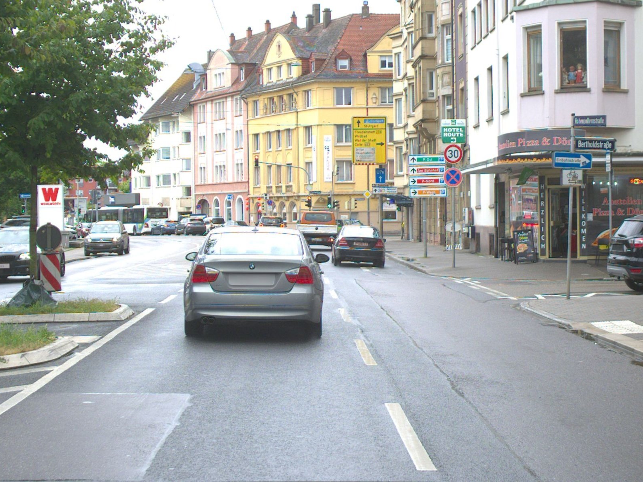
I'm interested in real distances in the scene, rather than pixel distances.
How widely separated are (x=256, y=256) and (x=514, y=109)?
109 ft

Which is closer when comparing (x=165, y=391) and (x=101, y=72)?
(x=165, y=391)

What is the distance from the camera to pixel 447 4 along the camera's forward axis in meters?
71.6

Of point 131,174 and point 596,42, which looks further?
point 596,42

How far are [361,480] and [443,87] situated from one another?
65039 millimetres

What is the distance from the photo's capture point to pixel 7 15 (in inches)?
575

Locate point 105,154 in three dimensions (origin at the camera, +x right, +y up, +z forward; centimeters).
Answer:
(-340, 135, 2166)

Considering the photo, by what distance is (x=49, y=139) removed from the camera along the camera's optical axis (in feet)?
66.1

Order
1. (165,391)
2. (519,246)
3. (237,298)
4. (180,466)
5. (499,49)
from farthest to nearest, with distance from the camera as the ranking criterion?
(499,49) > (519,246) > (237,298) > (165,391) > (180,466)

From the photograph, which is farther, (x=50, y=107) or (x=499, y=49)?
(x=499, y=49)

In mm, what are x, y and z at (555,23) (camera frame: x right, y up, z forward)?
(6789, 6255, 39882)

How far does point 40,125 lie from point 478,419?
10.7m

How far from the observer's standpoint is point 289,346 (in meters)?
16.4

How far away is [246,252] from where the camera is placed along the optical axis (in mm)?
16923

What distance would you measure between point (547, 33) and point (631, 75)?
2.72 metres

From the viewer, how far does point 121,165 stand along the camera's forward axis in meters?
21.6

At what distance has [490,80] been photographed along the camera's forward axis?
5609 centimetres

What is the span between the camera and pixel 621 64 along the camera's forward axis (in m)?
46.2

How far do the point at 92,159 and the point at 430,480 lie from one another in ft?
45.9

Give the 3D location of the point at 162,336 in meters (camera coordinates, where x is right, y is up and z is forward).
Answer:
(-2.01, -1.20, 17.43)

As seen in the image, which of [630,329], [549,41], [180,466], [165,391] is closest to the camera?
[180,466]

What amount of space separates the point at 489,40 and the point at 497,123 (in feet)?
12.8

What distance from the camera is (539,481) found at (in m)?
8.20
